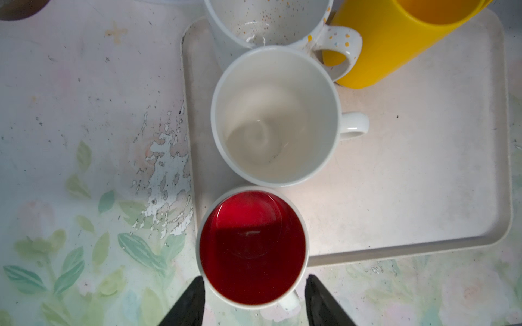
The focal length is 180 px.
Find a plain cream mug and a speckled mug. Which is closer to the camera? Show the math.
Plain cream mug: at (260, 85), depth ≈ 14.1 cm
Speckled mug: at (249, 24), depth ≈ 20.6 cm
Depths: 14.1 < 20.6
Closer: plain cream mug
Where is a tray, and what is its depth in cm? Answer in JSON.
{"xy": [410, 190], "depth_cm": 22.5}
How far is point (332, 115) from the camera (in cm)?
11.8
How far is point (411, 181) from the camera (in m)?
0.225
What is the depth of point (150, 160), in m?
0.207
